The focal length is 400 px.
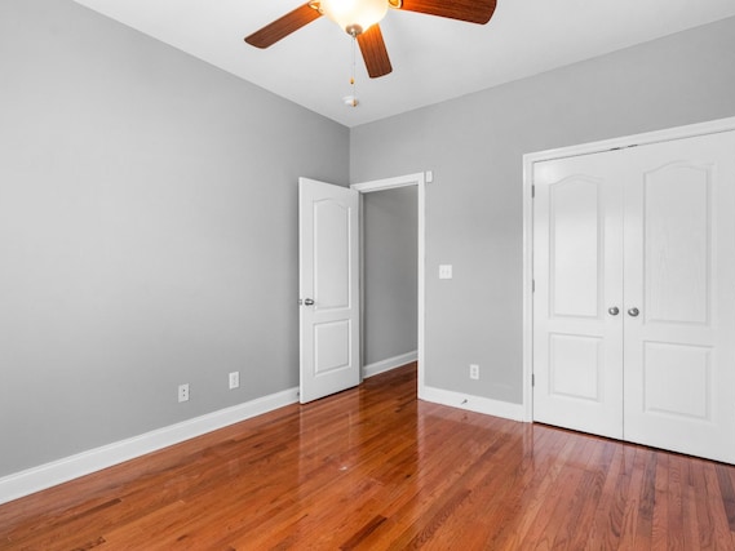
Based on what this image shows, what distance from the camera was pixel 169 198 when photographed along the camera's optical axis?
2881 millimetres

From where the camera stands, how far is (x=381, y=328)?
4790 mm

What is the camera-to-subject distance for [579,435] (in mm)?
2908

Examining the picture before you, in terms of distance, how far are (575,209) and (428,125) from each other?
5.19 ft

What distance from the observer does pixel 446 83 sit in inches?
131

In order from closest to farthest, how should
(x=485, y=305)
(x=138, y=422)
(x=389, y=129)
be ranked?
1. (x=138, y=422)
2. (x=485, y=305)
3. (x=389, y=129)

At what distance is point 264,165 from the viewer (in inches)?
138

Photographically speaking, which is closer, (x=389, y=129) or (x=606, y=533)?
(x=606, y=533)

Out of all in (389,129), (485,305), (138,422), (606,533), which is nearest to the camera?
(606,533)

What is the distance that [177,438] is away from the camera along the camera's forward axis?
2899 mm

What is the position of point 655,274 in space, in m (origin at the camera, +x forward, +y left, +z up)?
(2.64, -1.97, 0.01)

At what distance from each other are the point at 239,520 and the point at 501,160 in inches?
122

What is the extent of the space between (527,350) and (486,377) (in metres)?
0.45

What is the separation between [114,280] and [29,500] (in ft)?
4.11

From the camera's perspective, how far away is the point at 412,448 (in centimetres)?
271

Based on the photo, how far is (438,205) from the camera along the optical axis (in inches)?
145

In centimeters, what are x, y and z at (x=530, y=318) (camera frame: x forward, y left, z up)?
(317, -132, -34)

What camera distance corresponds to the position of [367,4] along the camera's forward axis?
169 cm

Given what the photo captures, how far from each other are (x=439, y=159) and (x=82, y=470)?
3.51 metres

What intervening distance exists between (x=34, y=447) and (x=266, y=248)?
1.98 meters

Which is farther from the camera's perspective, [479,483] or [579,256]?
[579,256]

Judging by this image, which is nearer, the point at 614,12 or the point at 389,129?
the point at 614,12

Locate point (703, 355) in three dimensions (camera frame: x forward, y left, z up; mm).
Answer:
(2494, -2170, -516)
